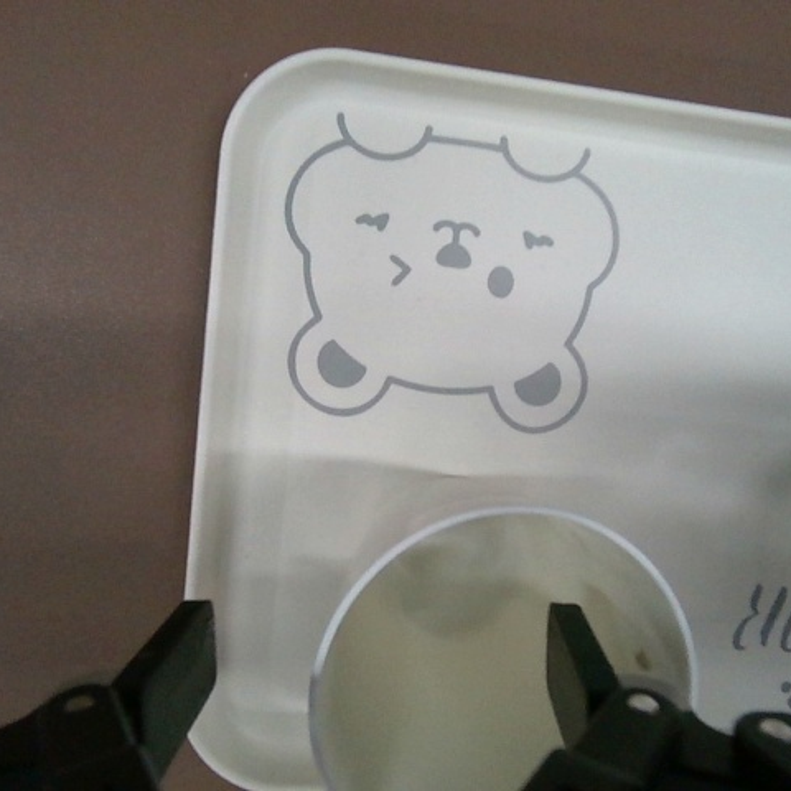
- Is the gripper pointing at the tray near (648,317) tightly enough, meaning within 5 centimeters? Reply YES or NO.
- NO
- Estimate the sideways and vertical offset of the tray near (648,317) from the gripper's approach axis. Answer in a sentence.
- The in-plane displacement from the gripper axis to the tray near (648,317) amounts to 3.3 inches right and 3.4 inches up.
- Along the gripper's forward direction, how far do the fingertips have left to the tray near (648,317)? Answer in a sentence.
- The approach depth from the fingertips to the tray near (648,317) is about 1.9 inches.
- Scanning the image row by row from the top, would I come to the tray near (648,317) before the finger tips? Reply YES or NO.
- YES.
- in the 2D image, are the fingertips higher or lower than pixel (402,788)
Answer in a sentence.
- In the 2D image, the fingertips appear higher than pixel (402,788).
